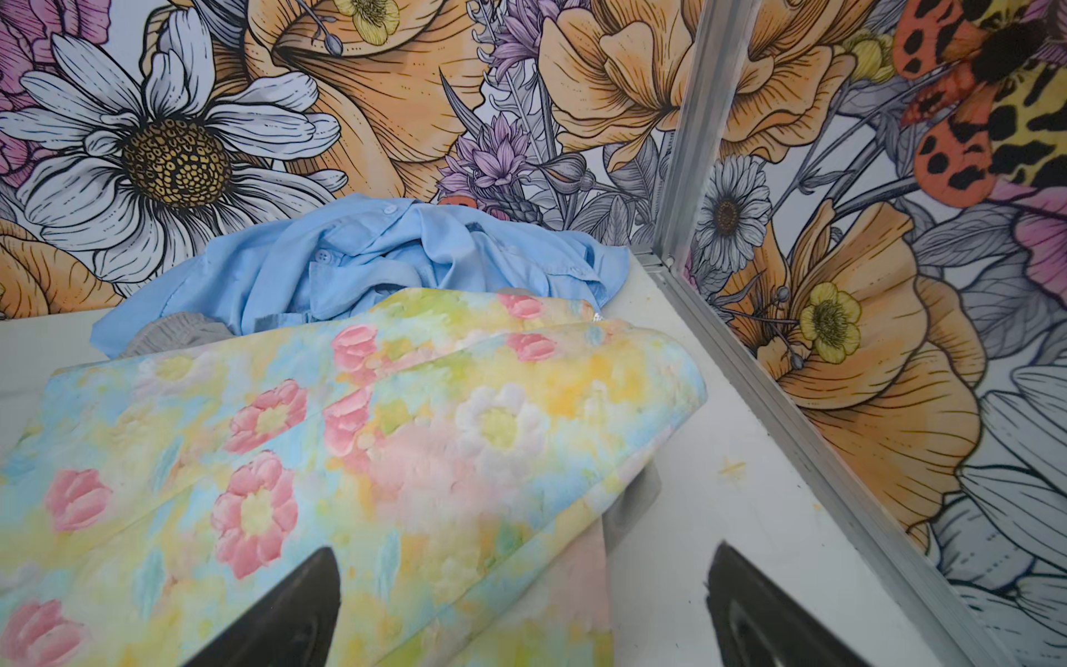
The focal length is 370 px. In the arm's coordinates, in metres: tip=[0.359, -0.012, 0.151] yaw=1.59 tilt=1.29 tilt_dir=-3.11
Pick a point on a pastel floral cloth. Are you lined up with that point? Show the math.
Pastel floral cloth: pixel (435, 434)
Spot straight below the gripper: (526, 655)
Gap right in the picture ~ -0.044 m
Gap up in the picture ~ 0.081 m
Picture right, in the arm's axes = (cos(yaw), sin(yaw)) = (cos(1.59), sin(1.59)) = (-0.019, 1.000)
Picture up, in the arm's axes = (-sin(yaw), cos(yaw)) = (-1.000, -0.019)
Move = gap right * picture right + gap up * picture up = -0.044 * (-0.019, 1.000) + 0.081 * (-1.000, -0.019) = (-0.080, -0.046) m
Goal = tip + move = (0.359, -0.012) + (-0.080, -0.046) = (0.279, -0.058) m
Length of the move = sqrt((-0.080)**2 + (-0.046)**2) = 0.092 m
Lined up (within 0.02 m)? 0.092 >= 0.02, so no
